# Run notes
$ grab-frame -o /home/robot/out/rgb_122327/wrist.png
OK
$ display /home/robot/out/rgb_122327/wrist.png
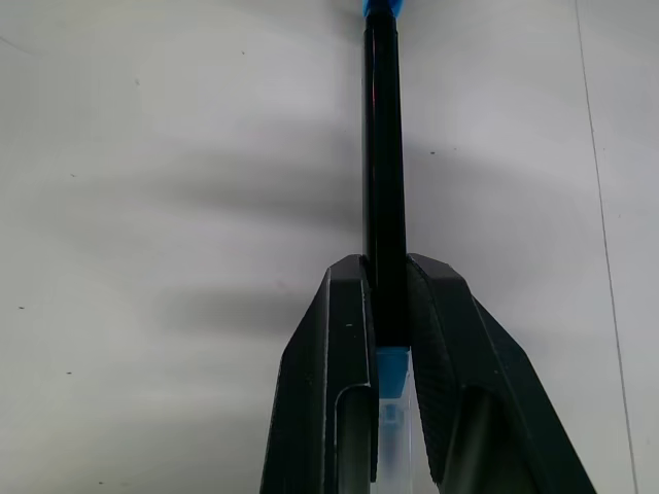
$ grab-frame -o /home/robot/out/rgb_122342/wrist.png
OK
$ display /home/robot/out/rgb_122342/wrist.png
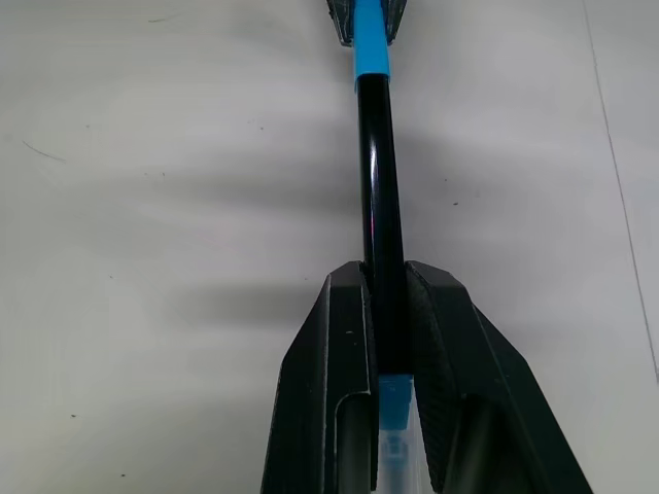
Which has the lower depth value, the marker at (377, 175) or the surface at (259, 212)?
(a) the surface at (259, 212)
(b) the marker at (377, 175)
(b)
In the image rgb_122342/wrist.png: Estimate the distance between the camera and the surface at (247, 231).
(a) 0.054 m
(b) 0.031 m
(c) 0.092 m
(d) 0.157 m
(d)
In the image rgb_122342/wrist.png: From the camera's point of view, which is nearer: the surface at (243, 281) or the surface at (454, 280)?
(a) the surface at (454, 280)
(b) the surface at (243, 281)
(a)
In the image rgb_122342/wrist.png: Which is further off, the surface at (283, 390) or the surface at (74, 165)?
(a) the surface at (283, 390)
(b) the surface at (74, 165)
(b)
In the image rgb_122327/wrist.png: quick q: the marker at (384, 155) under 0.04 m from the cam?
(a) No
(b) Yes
(a)
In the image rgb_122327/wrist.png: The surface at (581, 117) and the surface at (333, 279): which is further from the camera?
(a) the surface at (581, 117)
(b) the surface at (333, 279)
(a)
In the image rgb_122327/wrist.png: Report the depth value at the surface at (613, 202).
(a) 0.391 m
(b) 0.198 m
(b)
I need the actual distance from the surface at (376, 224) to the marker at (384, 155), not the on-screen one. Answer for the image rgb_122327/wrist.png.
0.018 m
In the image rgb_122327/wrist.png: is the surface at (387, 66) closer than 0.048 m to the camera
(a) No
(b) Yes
(a)
